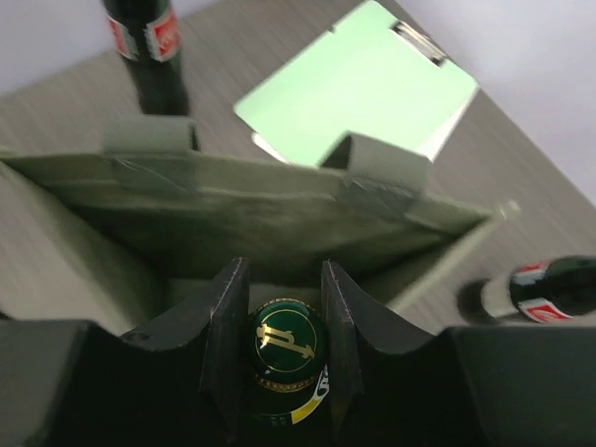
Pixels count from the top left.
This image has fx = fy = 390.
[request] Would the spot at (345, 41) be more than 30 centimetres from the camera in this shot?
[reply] yes
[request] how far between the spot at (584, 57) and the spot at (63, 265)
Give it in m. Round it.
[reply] 0.66 metres
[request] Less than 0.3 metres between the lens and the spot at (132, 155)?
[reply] yes
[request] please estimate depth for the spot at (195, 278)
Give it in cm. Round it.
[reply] 42 centimetres
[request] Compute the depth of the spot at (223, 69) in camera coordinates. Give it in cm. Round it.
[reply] 54 centimetres
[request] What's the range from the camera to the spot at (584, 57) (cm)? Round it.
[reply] 47 centimetres
